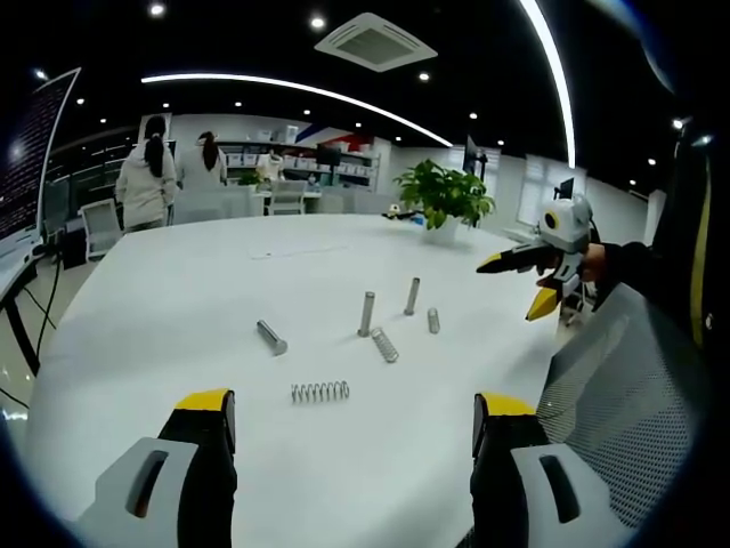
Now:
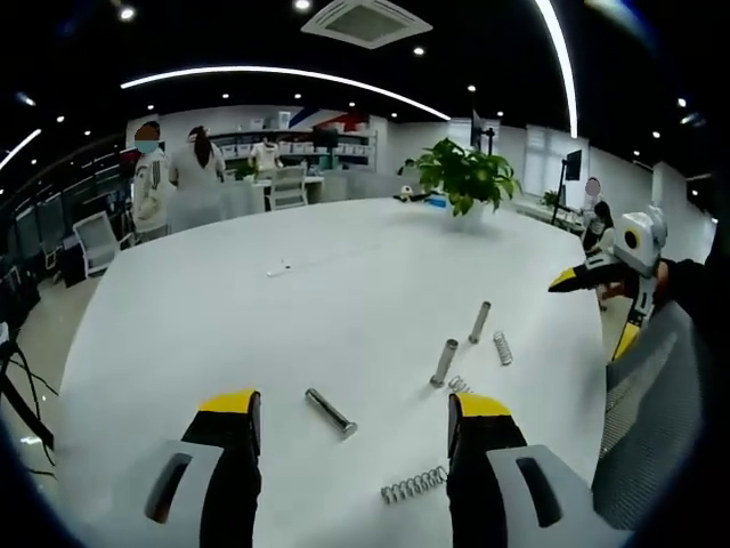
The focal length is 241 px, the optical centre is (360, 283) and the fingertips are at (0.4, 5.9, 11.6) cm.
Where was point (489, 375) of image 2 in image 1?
[416, 338]
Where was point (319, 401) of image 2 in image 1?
[265, 327]
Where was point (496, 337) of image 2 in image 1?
[431, 313]
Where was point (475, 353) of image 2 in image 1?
[406, 321]
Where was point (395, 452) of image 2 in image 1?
[312, 368]
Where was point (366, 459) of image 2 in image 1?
[288, 369]
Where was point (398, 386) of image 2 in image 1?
[331, 332]
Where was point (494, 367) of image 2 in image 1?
[422, 333]
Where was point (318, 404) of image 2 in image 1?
[264, 330]
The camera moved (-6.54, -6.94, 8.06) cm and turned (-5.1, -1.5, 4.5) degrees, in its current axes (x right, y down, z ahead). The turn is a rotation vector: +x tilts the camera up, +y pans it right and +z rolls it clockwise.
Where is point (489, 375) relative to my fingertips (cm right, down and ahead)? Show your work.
Match in image 1: (416, 338)
Lens distortion: too large to triangulate
Estimated depth ~ 23.8 cm
Right of the camera ~ 15.1 cm
Down from the camera ~ 10.6 cm
Offset = (right, down, depth) - fingertips = (15.1, 10.6, 23.8) - (0.4, 5.9, 11.6) = (14.7, 4.7, 12.2) cm
Between the fingers? no
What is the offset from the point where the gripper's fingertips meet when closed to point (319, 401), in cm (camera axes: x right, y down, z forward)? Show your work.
Match in image 1: (265, 327)
Lens distortion: too large to triangulate
Estimated depth ~ 19.7 cm
Right of the camera ~ -3.7 cm
Down from the camera ~ 10.6 cm
Offset = (right, down, depth) - fingertips = (-3.7, 10.6, 19.7) - (0.4, 5.9, 11.6) = (-4.1, 4.7, 8.1) cm
Between the fingers? no
